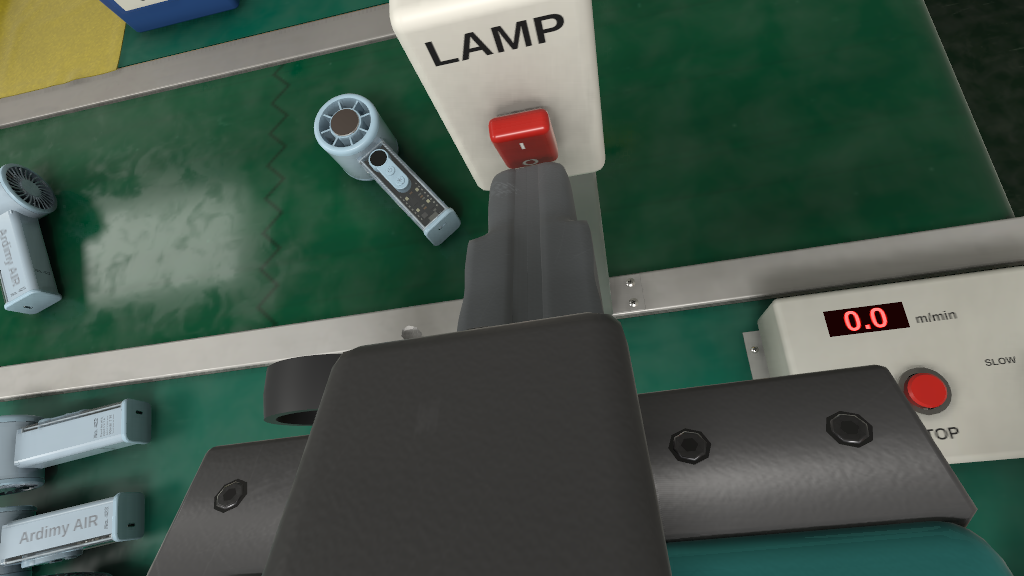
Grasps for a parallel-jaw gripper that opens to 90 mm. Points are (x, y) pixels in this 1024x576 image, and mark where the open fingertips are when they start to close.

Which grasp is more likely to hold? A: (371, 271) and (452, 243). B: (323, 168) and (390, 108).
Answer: B

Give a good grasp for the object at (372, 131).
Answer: [[370, 192], [411, 153]]

